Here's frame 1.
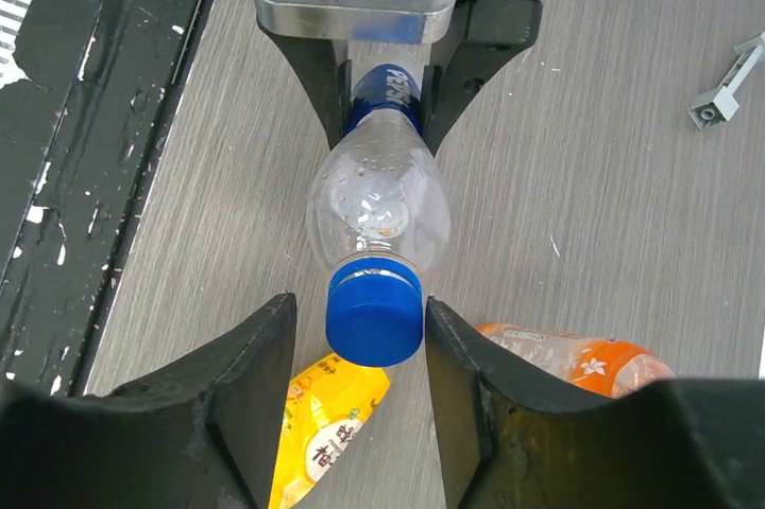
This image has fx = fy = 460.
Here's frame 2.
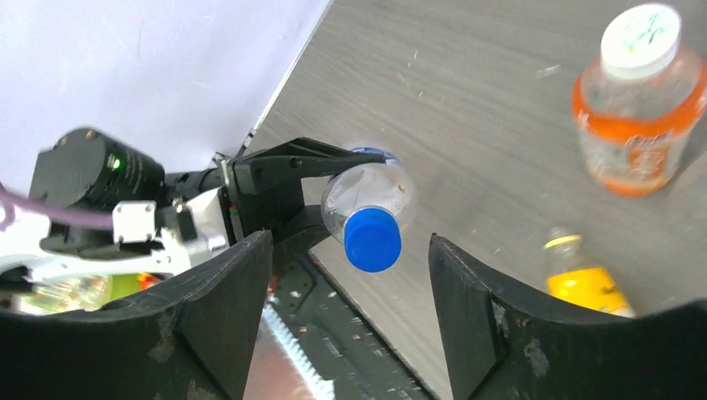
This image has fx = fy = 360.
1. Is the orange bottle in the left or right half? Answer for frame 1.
Right
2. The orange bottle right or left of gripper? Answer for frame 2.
Right
